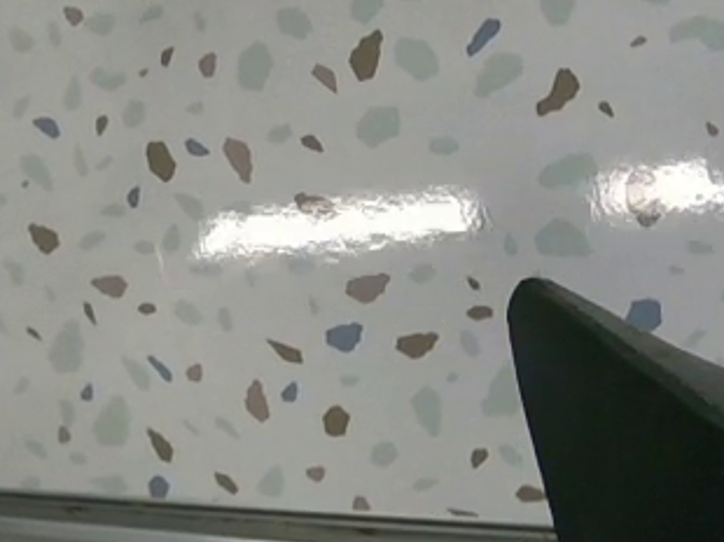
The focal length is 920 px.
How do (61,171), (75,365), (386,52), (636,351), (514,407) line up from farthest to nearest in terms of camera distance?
(75,365), (61,171), (514,407), (386,52), (636,351)

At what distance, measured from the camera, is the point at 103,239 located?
0.434 metres

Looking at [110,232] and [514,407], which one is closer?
[514,407]

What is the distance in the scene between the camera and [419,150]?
1.186 ft

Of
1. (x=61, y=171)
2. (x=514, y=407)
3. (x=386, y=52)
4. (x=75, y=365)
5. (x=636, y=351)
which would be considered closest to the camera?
(x=636, y=351)

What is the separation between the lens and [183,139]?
15.71 inches

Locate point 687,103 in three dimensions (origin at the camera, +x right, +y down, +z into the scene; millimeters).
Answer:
(110, -57, 321)

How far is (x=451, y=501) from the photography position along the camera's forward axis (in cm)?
41.1

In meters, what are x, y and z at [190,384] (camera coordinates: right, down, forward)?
(-0.083, 0.054, 0.444)

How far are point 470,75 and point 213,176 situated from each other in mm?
123

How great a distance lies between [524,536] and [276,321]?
137mm

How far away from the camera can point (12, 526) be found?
1.718ft

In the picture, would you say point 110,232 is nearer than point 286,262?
No

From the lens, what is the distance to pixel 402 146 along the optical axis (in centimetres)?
36.3

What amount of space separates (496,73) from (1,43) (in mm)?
238

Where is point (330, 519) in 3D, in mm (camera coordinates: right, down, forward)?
(-16, 115, 438)

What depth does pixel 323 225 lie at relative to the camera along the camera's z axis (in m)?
0.388

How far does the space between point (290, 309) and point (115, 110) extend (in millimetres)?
121

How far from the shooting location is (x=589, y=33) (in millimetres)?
324

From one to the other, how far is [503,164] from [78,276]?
0.221m

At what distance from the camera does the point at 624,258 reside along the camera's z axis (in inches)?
13.68

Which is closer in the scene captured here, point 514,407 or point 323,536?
point 514,407

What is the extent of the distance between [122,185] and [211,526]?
177 millimetres
